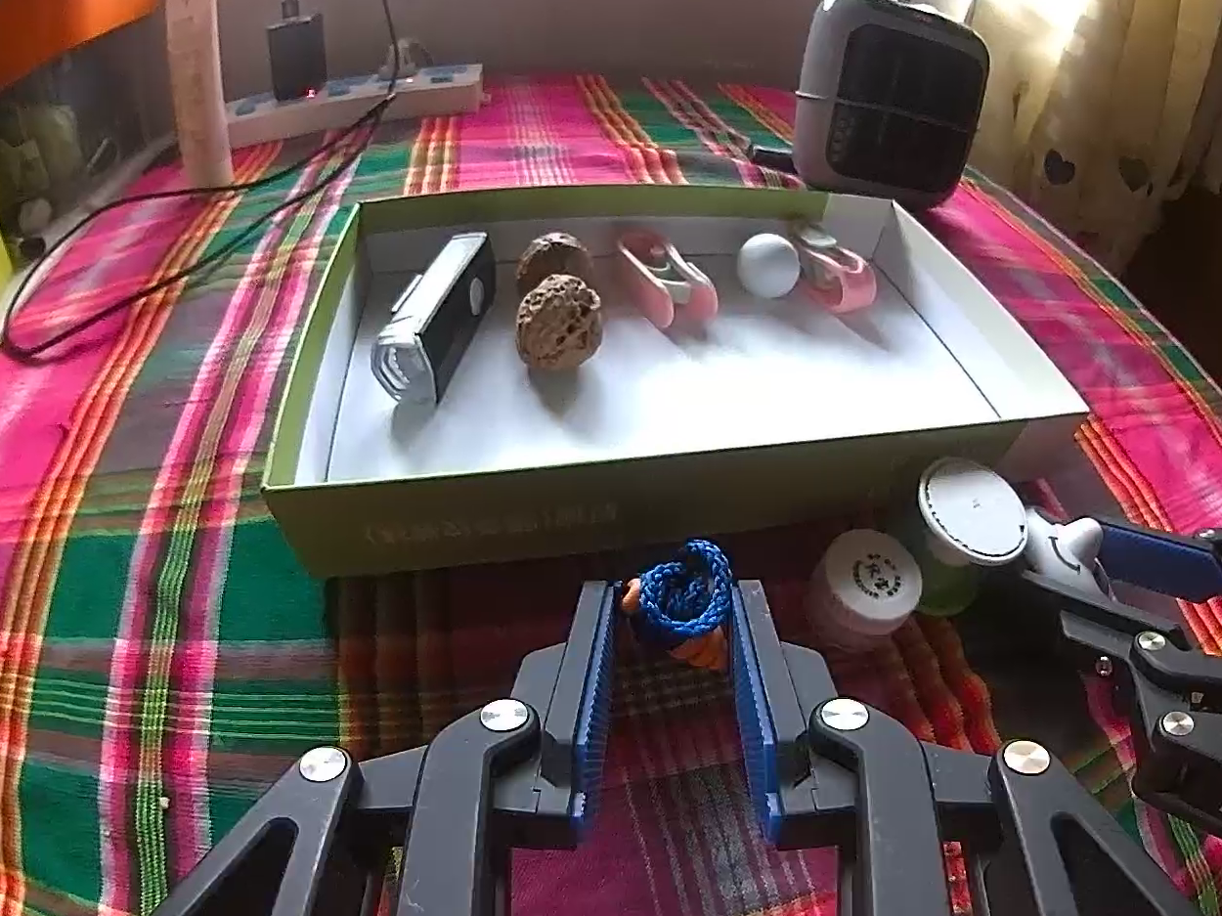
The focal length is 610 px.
Question: Looking at the picture, what's the actual width of the white ball near 765,264? (Unit: cm)
Answer: Maybe 2.5cm.

Question: Estimate, in the real 3D scene, the distance from the white lid near 972,511 to the white ball near 765,264. (Unit: cm)
Answer: About 13.3cm.

